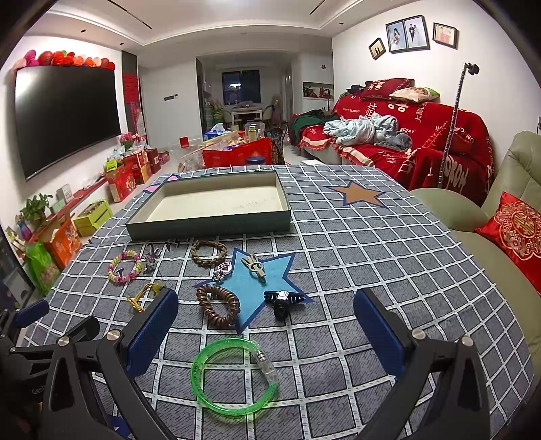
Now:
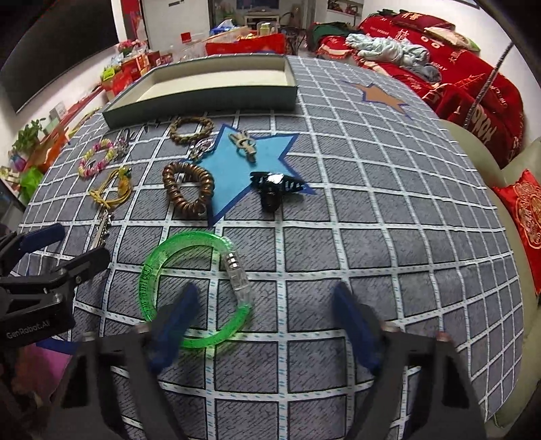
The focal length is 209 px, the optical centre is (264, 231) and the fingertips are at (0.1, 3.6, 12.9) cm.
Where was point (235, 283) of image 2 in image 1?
[264, 370]
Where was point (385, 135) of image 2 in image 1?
[365, 234]
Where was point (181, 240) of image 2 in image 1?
[219, 345]
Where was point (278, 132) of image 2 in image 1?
[279, 253]
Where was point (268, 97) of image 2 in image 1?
[268, 222]
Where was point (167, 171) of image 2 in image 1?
[200, 292]
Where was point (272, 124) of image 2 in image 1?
[273, 246]
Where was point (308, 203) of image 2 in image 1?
[308, 309]
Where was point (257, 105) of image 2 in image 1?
[259, 229]
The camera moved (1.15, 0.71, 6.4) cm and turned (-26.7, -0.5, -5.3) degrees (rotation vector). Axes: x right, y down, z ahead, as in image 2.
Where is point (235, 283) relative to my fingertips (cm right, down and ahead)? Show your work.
Same point in image 1: (264, 370)
Lens distortion: too large to triangulate
Estimated depth ≈ 11.7 cm
Right of the camera = (x - centre x) × depth / focal length = (235 - 264) × 11.7 / 209 = -1.6 cm
Down from the camera = (y - centre y) × depth / focal length = (283 - 231) × 11.7 / 209 = 2.9 cm
From the fingertips = (right, down, depth) - fingertips = (-1.6, 2.9, 11.7) - (0.1, 3.6, 12.9) = (-1.7, -0.7, -1.2) cm
Between the fingers? yes
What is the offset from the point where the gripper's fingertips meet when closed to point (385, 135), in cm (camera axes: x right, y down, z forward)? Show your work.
Same point in image 1: (365, 234)
Lens distortion: too large to triangulate
Estimated depth ≈ 22.1 cm
Right of the camera ≈ 16.1 cm
Down from the camera ≈ -12.8 cm
From the fingertips = (right, down, depth) - fingertips = (16.1, -12.8, 22.1) - (0.1, 3.6, 12.9) = (16.0, -16.4, 9.2) cm
Between the fingers? no
